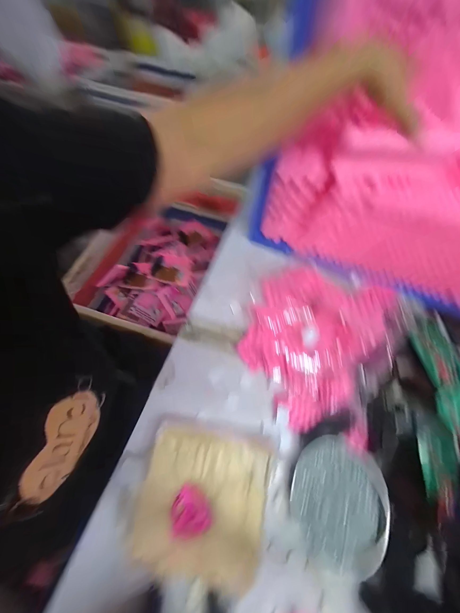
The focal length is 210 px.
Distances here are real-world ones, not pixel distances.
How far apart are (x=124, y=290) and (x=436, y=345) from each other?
98.1 cm

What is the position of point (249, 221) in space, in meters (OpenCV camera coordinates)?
(0.046, -0.199, 0.492)

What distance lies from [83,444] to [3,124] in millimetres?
380

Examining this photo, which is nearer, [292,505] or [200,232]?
[292,505]

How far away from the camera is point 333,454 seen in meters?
0.331

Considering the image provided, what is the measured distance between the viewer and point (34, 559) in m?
0.617

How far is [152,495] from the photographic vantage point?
11.55 inches

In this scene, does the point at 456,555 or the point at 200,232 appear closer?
the point at 456,555

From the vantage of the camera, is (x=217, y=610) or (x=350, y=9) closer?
(x=217, y=610)

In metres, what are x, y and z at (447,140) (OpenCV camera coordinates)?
(0.318, -0.243, 0.308)

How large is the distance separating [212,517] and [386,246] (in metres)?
0.538

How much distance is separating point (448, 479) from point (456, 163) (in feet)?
1.520

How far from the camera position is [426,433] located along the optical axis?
33.1 cm

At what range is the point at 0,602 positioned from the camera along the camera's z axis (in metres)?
0.579

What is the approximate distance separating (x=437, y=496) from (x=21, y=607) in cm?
109.0

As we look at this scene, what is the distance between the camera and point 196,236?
3.680 feet

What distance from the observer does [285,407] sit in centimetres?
35.7

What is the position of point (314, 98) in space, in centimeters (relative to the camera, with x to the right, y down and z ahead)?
(11.0, -27.0, 27.3)

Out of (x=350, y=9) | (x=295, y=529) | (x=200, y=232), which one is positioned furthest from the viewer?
(x=200, y=232)

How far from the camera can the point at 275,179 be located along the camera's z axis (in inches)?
15.50

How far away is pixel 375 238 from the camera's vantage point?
405 mm

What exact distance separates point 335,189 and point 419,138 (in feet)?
0.380

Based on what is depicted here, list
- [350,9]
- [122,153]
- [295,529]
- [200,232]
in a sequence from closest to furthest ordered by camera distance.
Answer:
[122,153], [295,529], [350,9], [200,232]
